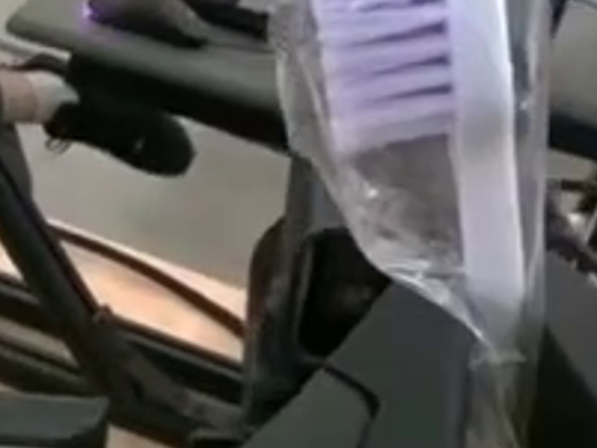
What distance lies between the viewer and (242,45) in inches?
40.76

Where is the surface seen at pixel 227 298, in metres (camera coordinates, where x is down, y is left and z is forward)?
(0.053, 0.051, 0.734)

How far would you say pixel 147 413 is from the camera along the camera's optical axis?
59.2 centimetres

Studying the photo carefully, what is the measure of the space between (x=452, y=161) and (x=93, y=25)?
942 mm

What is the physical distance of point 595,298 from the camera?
0.294 feet

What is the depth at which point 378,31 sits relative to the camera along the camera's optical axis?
7.4cm

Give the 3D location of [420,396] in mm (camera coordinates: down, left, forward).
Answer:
(12, -9, 71)

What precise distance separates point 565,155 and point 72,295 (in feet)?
1.87

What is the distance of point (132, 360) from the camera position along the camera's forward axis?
23.29 inches

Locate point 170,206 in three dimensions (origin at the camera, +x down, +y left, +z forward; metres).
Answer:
(-0.054, 0.338, 2.665)

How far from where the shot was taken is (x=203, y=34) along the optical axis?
3.302 feet

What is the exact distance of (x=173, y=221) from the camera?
259.0 cm

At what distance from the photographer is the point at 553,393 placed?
0.08 m

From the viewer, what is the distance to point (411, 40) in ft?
0.24
